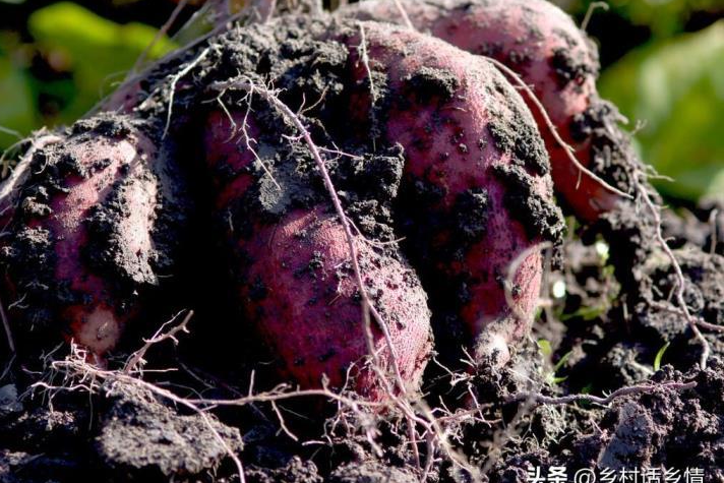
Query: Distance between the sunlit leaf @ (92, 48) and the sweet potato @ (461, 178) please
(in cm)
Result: 51.3 cm
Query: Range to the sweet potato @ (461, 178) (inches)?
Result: 23.9 in
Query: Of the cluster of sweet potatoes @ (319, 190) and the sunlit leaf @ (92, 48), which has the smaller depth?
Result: the cluster of sweet potatoes
